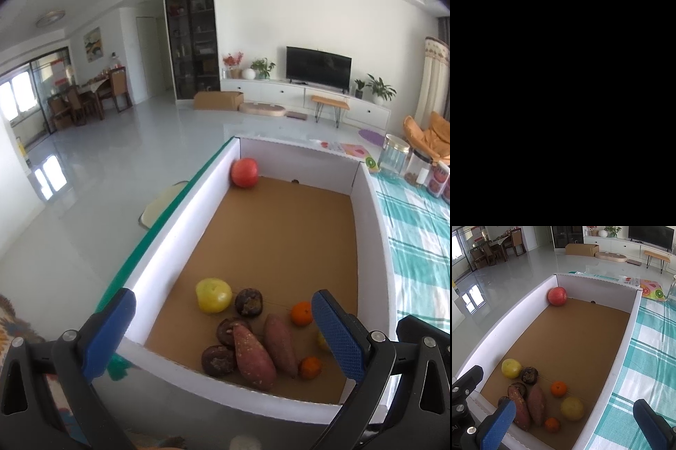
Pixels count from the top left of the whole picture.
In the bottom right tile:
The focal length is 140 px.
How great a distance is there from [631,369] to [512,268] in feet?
10.445

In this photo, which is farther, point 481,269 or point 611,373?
point 481,269

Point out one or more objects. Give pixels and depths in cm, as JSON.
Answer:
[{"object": "yellow fruit", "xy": [571, 409], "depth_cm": 23.4}, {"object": "white box", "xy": [518, 330], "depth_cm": 40.4}]

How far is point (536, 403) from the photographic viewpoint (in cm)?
25.0

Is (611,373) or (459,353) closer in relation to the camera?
(611,373)

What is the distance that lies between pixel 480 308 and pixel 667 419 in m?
2.280

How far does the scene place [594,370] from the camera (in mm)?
314

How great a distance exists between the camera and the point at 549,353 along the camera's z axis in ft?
1.193

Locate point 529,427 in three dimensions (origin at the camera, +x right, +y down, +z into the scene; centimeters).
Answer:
(-7.5, 17.8, 23.6)

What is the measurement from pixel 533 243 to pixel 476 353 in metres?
4.512

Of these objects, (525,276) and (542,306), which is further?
(525,276)

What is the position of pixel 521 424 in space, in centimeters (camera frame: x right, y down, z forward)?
(-8.9, 16.8, 22.8)

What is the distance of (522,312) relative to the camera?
395 millimetres

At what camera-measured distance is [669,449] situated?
0.041 m

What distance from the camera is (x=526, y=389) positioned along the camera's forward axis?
294 mm

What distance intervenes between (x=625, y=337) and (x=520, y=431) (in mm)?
285

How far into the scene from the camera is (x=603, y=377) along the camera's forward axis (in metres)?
0.298

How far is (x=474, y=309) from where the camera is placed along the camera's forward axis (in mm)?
1841
